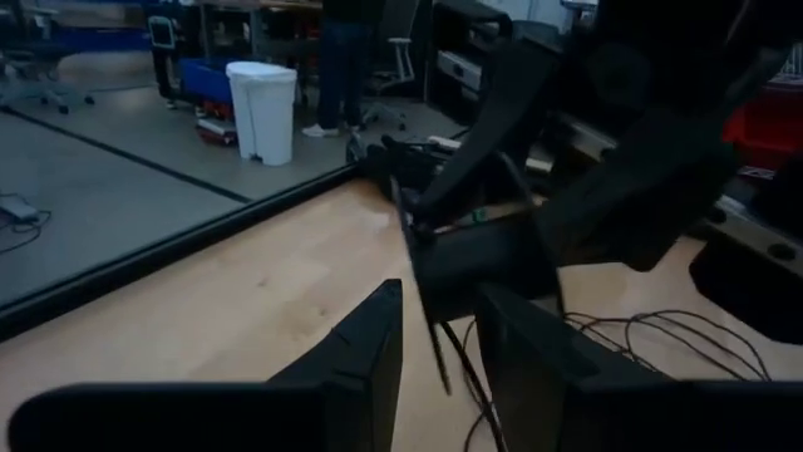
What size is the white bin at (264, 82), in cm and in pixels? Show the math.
True size ≈ 59.8 cm
Opposite edges: (260, 63), (260, 160)
Size in the image = 160 - 63 = 97 px
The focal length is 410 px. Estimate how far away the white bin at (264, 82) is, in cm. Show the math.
Distance = focal length · true size / size in the image = 410 · 59.8 / 97 = 252.8 cm
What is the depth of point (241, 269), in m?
0.389
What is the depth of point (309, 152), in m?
2.968
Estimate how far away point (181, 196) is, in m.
2.167
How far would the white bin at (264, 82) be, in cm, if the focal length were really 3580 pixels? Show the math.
Distance = focal length · true size / size in the image = 3580 · 59.8 / 97 = 2207.1 cm
